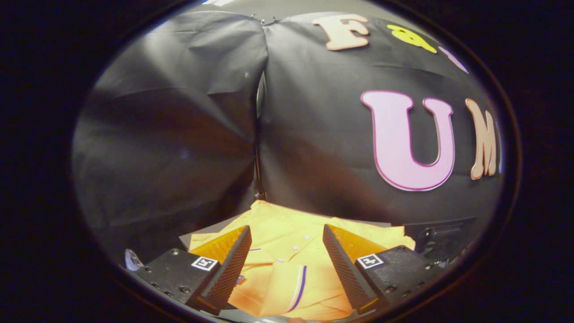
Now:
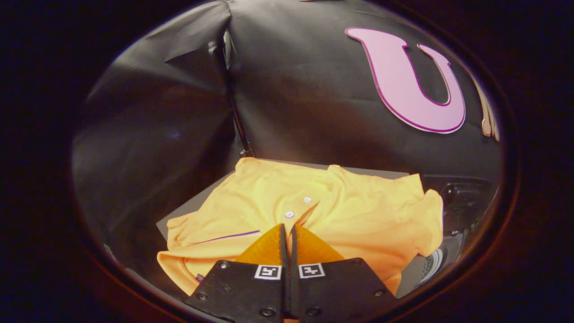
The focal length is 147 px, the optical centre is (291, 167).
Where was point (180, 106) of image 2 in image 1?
[215, 145]
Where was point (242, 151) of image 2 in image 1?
[256, 194]
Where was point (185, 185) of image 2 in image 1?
[203, 211]
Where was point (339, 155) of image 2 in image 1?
[336, 208]
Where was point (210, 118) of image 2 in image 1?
[238, 161]
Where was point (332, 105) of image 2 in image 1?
[337, 169]
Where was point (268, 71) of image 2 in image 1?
[293, 132]
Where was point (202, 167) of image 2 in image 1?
[222, 200]
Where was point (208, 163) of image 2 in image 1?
[228, 198]
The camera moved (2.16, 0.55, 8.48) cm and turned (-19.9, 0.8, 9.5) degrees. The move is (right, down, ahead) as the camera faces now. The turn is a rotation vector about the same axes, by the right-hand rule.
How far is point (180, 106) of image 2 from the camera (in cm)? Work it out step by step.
In image 1: (215, 145)
Lens distortion: too large to triangulate
Depth by eye ≈ 22.9 cm
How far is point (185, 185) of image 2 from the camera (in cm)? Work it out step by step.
In image 1: (203, 211)
Lens distortion: too large to triangulate
Depth by eye ≈ 27.5 cm
